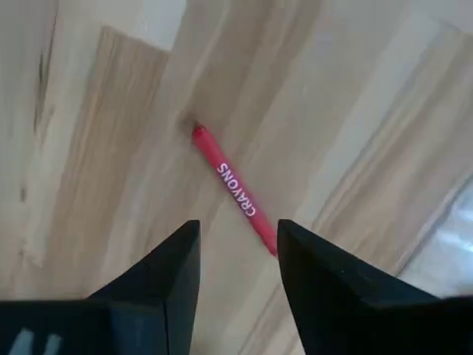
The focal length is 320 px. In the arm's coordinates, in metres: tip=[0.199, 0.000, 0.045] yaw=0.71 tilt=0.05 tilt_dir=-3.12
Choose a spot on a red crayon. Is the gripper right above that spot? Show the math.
Red crayon: pixel (234, 189)
Spot straight below the gripper: (237, 178)
Offset right in the image ≈ -0.001 m
Offset up in the image ≈ -0.006 m
Image right, in the arm's axes = (cos(yaw), sin(yaw)) = (cos(0.71), sin(0.71)) = (0.758, 0.652)
Image up, in the arm's axes = (-sin(yaw), cos(yaw)) = (-0.652, 0.758)
Move = offset right × image right + offset up × image up = -0.001 × (0.758, 0.652) + (-0.006) × (-0.652, 0.758) = (0.003, -0.005) m
New position = tip + move = (0.199, 0.000) + (0.003, -0.005) = (0.202, -0.005) m
Length of the move = √(0.003² + (-0.005)²) = 0.006 m
Lined up (within 0.02 m)? 0.006 < 0.02, so yes
